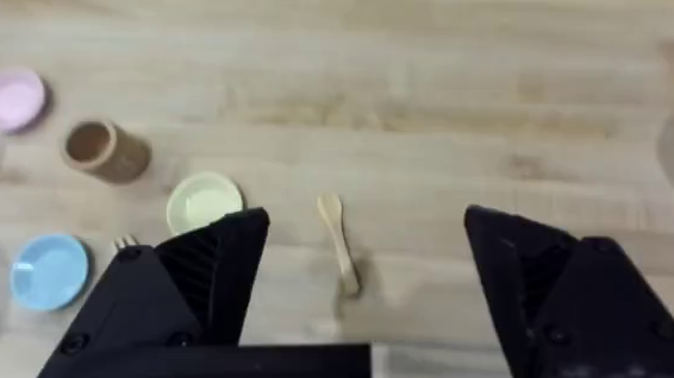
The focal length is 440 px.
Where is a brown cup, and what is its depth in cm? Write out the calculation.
Location: (101, 137)
Opposite edges: (96, 176), (116, 125)
Size in pixels = sqrt((116 - 96)**2 + (176 - 125)**2) = 55 px
True size ~ 5.5 cm
Depth = focal length * true size / size in pixels = 440 * 5.5 / 55 = 44.0 cm
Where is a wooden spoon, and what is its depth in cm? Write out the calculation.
Location: (329, 203)
Opposite edges: (326, 193), (355, 295)
Size in pixels = sqrt((355 - 326)**2 + (295 - 193)**2) = 106 px
True size ~ 10.9 cm
Depth = focal length * true size / size in pixels = 440 * 10.9 / 106 = 45.2 cm
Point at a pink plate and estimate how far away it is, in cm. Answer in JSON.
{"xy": [12, 93], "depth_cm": 50.7}
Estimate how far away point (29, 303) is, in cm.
43.5
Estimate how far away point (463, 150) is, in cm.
47.3
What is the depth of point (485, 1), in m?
0.525
